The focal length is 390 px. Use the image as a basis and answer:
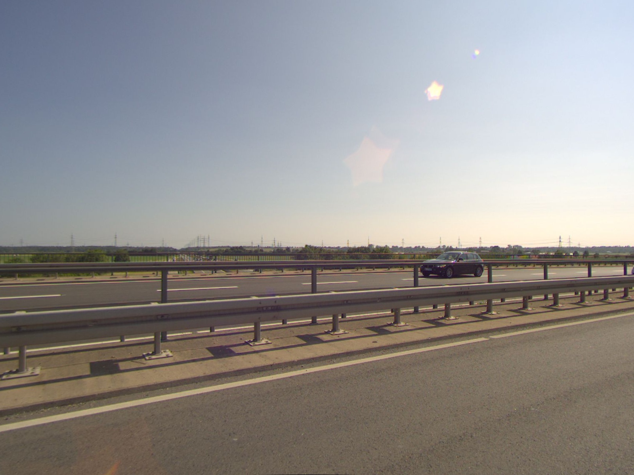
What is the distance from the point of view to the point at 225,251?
831 inches

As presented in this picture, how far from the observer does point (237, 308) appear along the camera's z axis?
4947mm

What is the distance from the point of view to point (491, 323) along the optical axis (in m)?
6.98

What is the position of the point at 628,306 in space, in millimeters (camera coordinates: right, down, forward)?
(7784, 1664, 9858)

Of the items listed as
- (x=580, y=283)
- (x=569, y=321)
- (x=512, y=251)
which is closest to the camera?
(x=569, y=321)

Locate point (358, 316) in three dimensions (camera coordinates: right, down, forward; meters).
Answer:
(0.76, 1.39, 7.13)

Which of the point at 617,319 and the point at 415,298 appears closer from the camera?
the point at 415,298

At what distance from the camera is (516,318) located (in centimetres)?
756

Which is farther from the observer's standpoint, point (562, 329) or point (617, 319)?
point (617, 319)

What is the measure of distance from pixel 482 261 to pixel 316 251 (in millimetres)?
15489

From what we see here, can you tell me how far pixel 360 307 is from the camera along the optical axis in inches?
237

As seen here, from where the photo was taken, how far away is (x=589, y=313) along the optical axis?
8754 millimetres

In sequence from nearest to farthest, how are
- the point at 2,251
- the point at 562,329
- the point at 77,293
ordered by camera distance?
the point at 562,329
the point at 77,293
the point at 2,251

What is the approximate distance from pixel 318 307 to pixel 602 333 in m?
4.98

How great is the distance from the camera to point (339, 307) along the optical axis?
577cm

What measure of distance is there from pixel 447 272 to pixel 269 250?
10.9m

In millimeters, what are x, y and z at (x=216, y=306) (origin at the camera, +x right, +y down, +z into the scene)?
(-1218, 805, 4730)

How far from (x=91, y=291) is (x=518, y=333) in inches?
473

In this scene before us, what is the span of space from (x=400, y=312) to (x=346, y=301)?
7.08 ft

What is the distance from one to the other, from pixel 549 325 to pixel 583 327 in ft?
1.78

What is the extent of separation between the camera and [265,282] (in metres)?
16.0

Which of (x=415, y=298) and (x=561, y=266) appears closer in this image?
(x=415, y=298)

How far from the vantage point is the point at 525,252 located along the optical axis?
1430 inches
